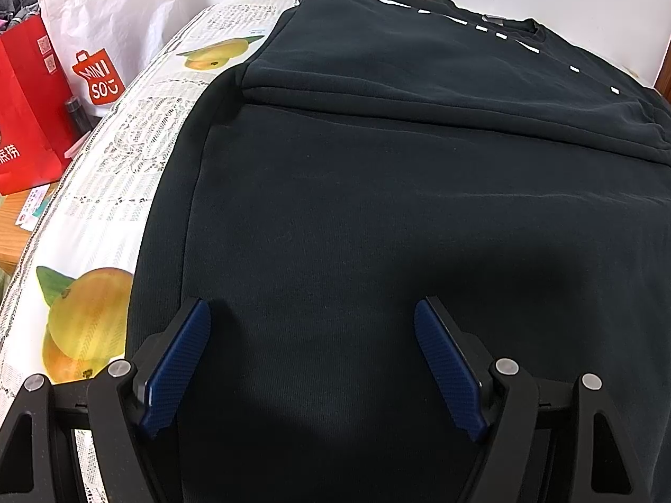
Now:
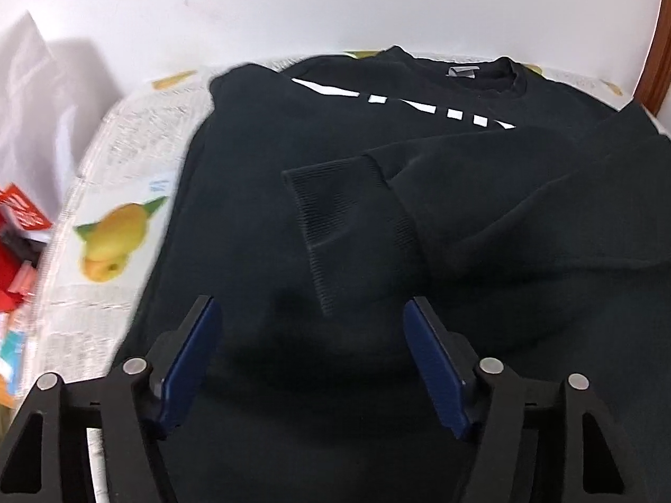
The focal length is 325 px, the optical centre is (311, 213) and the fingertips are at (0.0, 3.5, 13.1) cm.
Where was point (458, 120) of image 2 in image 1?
[483, 32]
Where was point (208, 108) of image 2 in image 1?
[292, 5]
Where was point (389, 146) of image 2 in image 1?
[430, 43]
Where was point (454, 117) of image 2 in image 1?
[480, 29]
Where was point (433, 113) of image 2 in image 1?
[465, 25]
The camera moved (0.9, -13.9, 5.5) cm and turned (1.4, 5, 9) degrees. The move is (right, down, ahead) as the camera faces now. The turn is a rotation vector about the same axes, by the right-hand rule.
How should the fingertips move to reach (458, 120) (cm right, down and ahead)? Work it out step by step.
In image 1: (483, 32)
Lens distortion: too large to triangulate
Depth ≈ 24.1 cm
Right of the camera ≈ 12.1 cm
Down from the camera ≈ -7.7 cm
Offset = (right, down, depth) - fingertips = (12.1, -7.7, 24.1) - (0.0, 3.5, 13.1) = (12.1, -11.2, 11.0) cm
If I closed now, would that point be between the fingertips? no
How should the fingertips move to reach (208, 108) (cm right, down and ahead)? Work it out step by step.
In image 1: (292, 5)
Lens distortion: too large to triangulate
Depth ≈ 30.1 cm
Right of the camera ≈ -10.4 cm
Down from the camera ≈ -10.5 cm
Offset = (right, down, depth) - fingertips = (-10.4, -10.5, 30.1) - (0.0, 3.5, 13.1) = (-10.4, -14.0, 17.0) cm
If I closed now, would that point be between the fingertips? no
